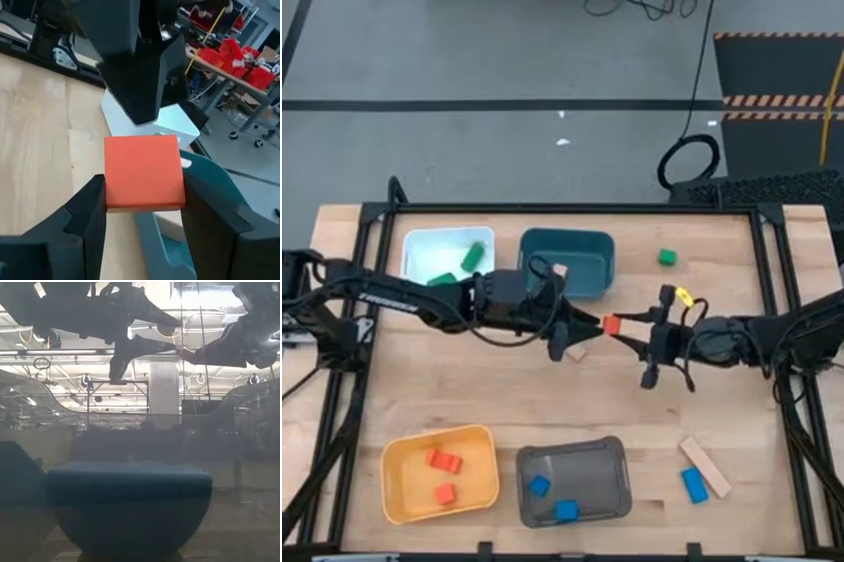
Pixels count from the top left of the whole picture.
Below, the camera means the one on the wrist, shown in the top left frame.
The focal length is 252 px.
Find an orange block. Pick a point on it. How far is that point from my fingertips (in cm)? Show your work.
Where the fingertips would meet: at (138, 183), depth ~ 10.9 cm
Orange block: at (145, 173), depth ~ 9.7 cm
Ahead = object depth - fingertip depth = 9.7 - 10.9 = -1.2 cm
Right of the fingertips ~ 0.2 cm
Down from the fingertips ~ -0.6 cm
Total distance = sqrt(ahead**2 + right**2 + down**2) = sqrt((-1.2)**2 + 0.2**2 + (-0.6)**2) = 1.4 cm
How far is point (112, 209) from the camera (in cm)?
9.5
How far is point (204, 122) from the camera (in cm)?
311.4
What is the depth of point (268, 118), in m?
3.818
